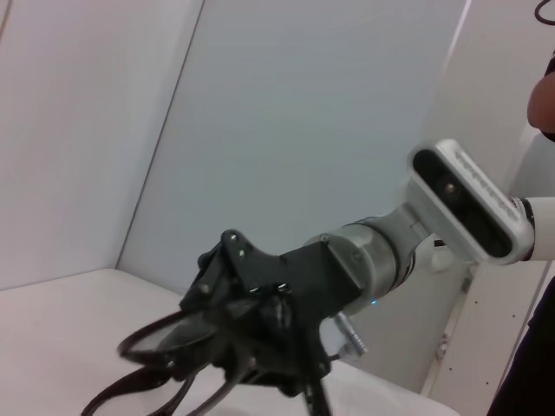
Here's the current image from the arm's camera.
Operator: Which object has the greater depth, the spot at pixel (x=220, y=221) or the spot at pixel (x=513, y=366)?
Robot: spot at pixel (x=513, y=366)
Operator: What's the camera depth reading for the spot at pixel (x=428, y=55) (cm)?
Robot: 77.5
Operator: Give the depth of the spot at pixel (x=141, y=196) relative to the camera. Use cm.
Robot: 87.7
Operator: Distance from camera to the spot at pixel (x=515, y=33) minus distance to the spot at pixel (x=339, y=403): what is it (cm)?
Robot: 104.5
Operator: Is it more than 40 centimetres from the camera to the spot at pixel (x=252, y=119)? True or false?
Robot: True.
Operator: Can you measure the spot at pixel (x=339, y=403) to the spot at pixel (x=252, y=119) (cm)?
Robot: 43.6
